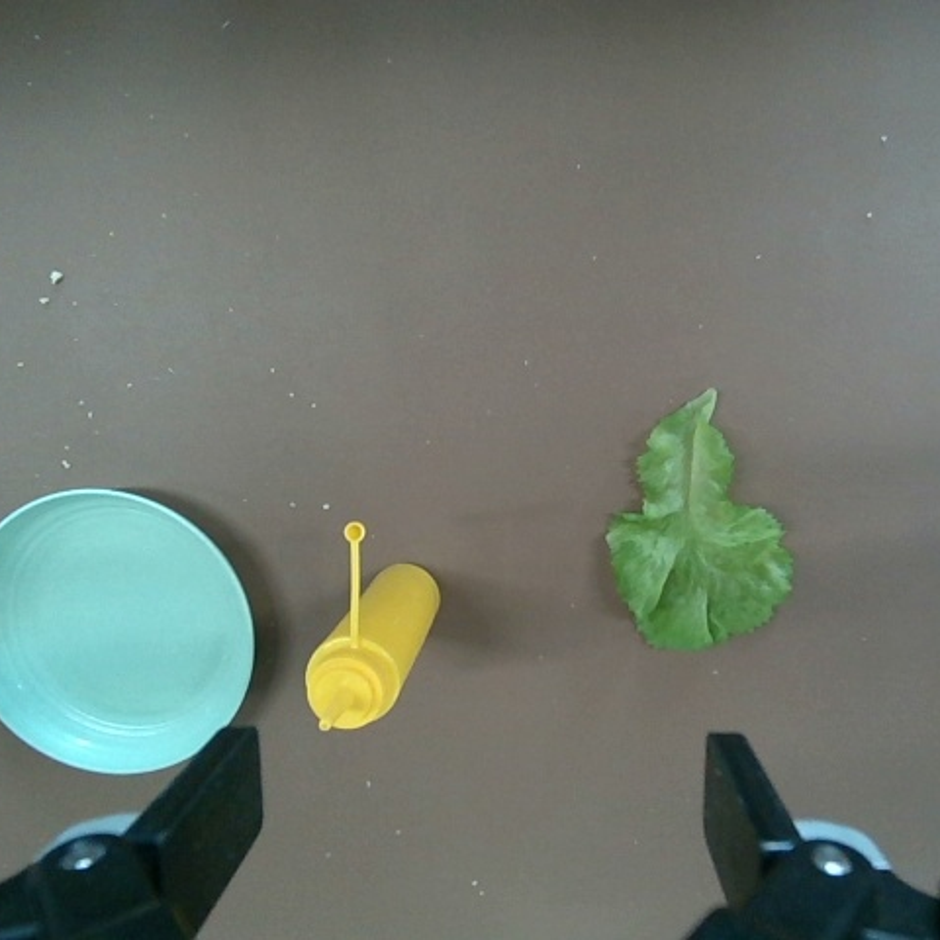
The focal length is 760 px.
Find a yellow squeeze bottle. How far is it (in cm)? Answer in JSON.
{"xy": [359, 670], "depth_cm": 36.5}
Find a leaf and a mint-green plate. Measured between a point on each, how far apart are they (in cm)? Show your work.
Leaf: at (702, 563), depth: about 49.7 cm
Mint-green plate: at (106, 617), depth: about 51.7 cm
Difference in the image plane: about 40.6 cm
Depth difference = 51.7 - 49.7 = 2.0 cm
Distance = sqrt(difference in the image plane^2 + depth difference^2) = sqrt(40.6^2 + 2.0^2) = 40.6 cm
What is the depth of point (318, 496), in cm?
50.7
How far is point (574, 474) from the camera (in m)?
0.50
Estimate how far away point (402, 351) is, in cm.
49.1
